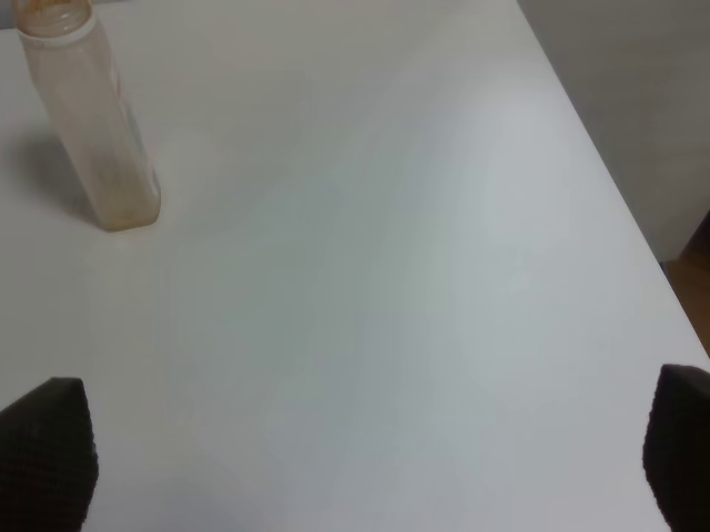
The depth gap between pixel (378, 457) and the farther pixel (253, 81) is 8.1 inches.
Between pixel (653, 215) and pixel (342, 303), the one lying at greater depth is pixel (653, 215).
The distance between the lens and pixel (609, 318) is 16.8 inches.
